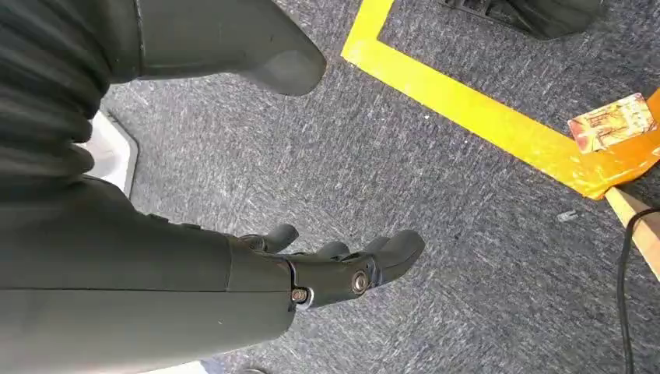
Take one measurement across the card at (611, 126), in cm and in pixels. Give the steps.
Real size ≈ 7.3 cm
Endpoints: (604, 106), (618, 142)
Size in the image = √((618 - 604)² + (142 - 106)²) = 39 px
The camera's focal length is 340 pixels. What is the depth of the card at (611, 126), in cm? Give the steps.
Distance from the camera = focal length × real size / size in the image = 340 × 7.3 / 39 = 63.6 cm
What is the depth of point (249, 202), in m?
1.211
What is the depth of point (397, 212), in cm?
89.6
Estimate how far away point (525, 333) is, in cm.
75.4
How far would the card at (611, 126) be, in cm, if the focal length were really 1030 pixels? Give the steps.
Distance from the camera = focal length × real size / size in the image = 1030 × 7.3 / 39 = 192.8 cm
